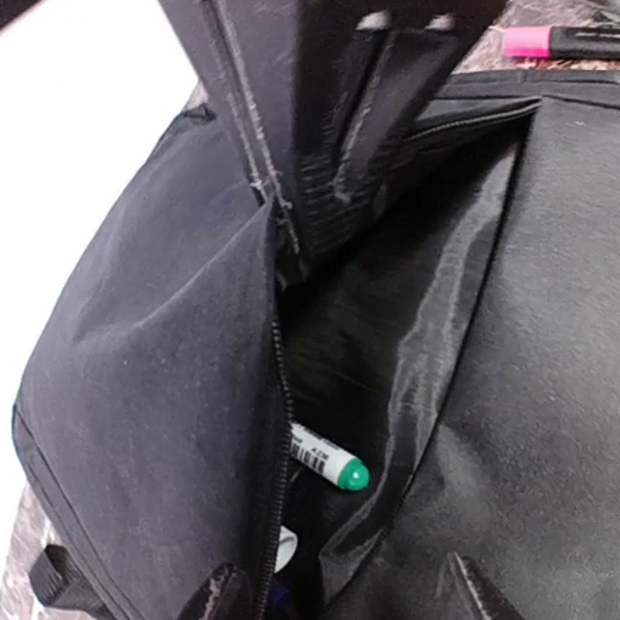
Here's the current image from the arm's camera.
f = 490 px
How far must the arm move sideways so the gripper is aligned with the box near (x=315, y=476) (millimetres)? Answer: I can't see the box here.
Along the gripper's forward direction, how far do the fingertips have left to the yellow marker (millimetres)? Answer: I can't find the yellow marker in this picture.
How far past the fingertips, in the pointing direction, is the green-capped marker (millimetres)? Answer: Roughly 66 mm.
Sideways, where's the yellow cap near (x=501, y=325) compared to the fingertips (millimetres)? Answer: I don't see a yellow cap.
